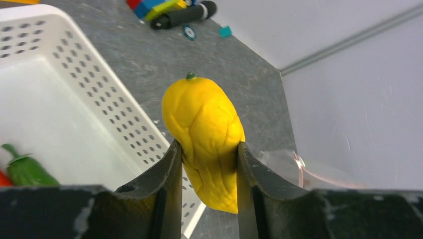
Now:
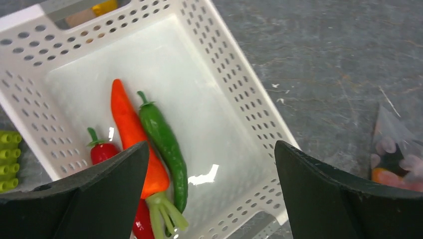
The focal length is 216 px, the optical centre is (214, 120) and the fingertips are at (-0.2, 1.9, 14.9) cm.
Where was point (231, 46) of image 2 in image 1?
[121, 90]
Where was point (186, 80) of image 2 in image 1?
[66, 125]
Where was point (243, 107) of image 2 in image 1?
[133, 145]
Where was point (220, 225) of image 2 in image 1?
out of view
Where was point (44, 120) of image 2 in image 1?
out of view
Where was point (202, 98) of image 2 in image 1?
[86, 141]
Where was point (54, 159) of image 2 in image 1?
out of view
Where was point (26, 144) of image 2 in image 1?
out of view
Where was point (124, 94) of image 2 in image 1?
out of view
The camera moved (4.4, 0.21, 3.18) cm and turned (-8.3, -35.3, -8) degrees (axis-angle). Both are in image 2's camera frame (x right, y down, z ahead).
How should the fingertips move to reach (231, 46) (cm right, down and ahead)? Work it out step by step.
In image 1: (121, 90)
Lens distortion: small
Corrected for the turn = (121, 90) rotated by (8.3, 35.3, 8) degrees = (266, 56)
Parallax in x = 266 - 231 = 35 px
Pixels from centre = 266 - 214 = 52 px
Depth = (focal length * move right - pixels from centre * move ahead) / parallax = (216 * 4.4 - 52 * 3.18) / 35 = (950.4 - 165.36) / 35 = 785.04 / 35 = 22.4 cm
Right of the camera = (x - centre x) * depth / focal length = (231 - 214) * 22.4 / 216 = 1.8 cm
Down from the camera = (y - centre y) * depth / focal length = (46 - 120) * 22.4 / 216 = -7.7 cm
Offset = (right, down, depth) - fingertips = (1.8, -7.7, 22.4) - (-0.2, 1.9, 14.9) = (2.0, -9.6, 7.5) cm
Between the fingers? no
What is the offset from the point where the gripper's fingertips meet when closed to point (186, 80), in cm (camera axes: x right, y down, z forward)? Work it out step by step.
In image 1: (66, 125)
Lens distortion: small
Corrected for the turn = (66, 125) rotated by (8.3, 35.3, 8) degrees = (219, 86)
Parallax in x = 219 - 186 = 33 px
Pixels from centre = 219 - 214 = 5 px
Depth = (focal length * move right - pixels from centre * move ahead) / parallax = (216 * 4.4 - 5 * 3.18) / 33 = (950.4 - 15.9) / 33 = 934.5 / 33 = 28.3 cm
Right of the camera ~ -3.8 cm
Down from the camera ~ -5.1 cm
Offset = (right, down, depth) - fingertips = (-3.8, -5.1, 28.3) - (-0.2, 1.9, 14.9) = (-3.6, -7.0, 13.4) cm
Between the fingers? no
